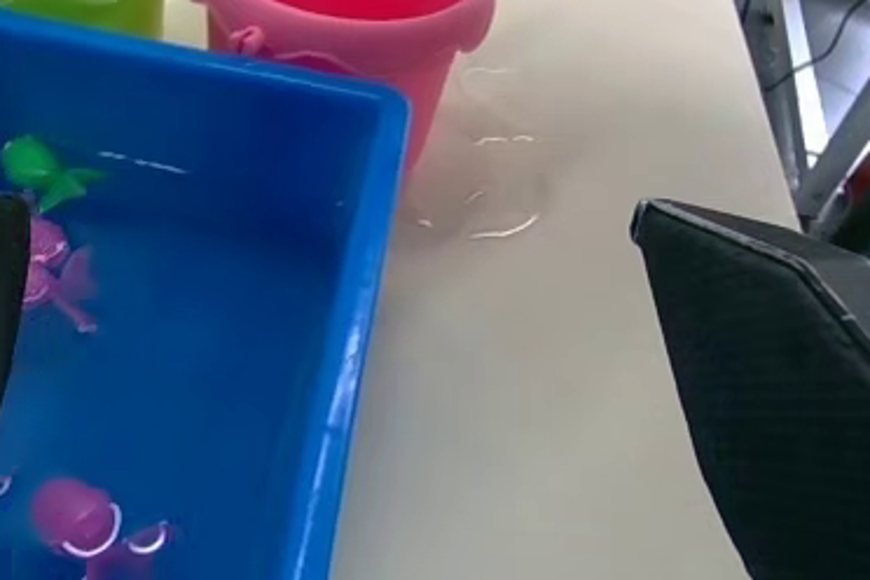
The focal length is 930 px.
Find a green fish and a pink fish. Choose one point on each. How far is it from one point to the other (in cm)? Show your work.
Green fish: at (26, 162), depth ≈ 32.9 cm
Pink fish: at (73, 515), depth ≈ 24.4 cm
Offset in the image plane ≈ 10.2 cm
Depth offset = 32.9 − 24.4 = 8.5 cm
Distance = √(offset in the image plane² + depth offset²) = √(10.2² + 8.5²) = 13.3 cm
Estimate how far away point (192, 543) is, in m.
0.244
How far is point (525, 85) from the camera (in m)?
0.464
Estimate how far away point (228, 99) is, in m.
0.311
